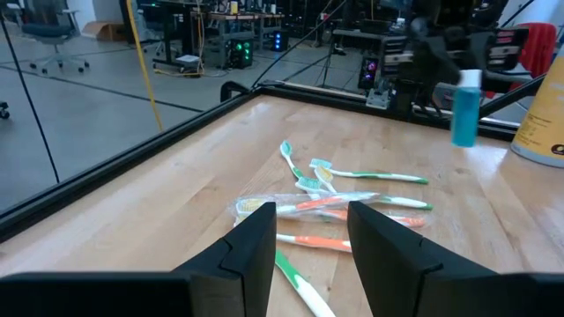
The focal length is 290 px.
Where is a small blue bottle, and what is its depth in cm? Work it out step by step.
Pixel: (469, 92)
Endpoints: (461, 146), (471, 69)
Span in pixels = sqrt((471 - 461)^2 + (146 - 69)^2) = 78 px
Real span ≈ 9.1 cm
Distance from the camera = focal length * real span / span in pixels = 290 * 9.1 / 78 = 33.8 cm
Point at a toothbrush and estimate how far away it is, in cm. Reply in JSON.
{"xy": [314, 300], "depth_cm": 23.7}
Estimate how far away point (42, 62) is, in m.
3.853
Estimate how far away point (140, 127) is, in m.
2.579
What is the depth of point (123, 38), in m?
5.652
